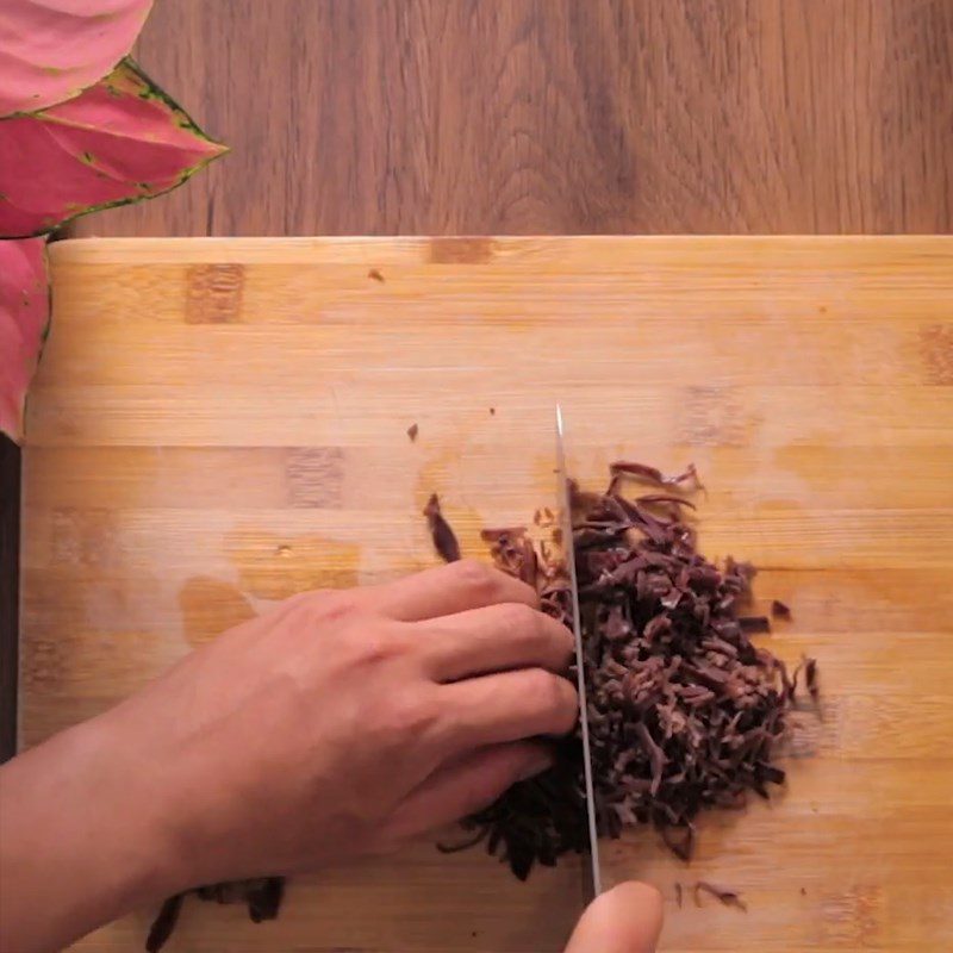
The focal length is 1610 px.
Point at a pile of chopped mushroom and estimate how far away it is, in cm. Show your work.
Position in the image: (646, 677)
Opposite edges: (631, 823), (664, 477)
Size in pixels = √((664 − 631)² + (823 − 477)²) = 348 px
Physical size ≈ 12.3 cm
Depth = focal length × physical size ÷ size in pixels = 1610 × 12.3 ÷ 348 = 56.9 cm
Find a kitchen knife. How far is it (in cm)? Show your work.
Position in the image: (578, 633)
Opposite edges: (556, 404), (596, 894)
Size in pixels = √((596 − 556)² + (894 − 404)²) = 492 px
Physical size ≈ 17.6 cm
Depth = focal length × physical size ÷ size in pixels = 1610 × 17.6 ÷ 492 = 57.6 cm
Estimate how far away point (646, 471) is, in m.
0.598
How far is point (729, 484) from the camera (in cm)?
60.0
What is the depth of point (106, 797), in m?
0.520
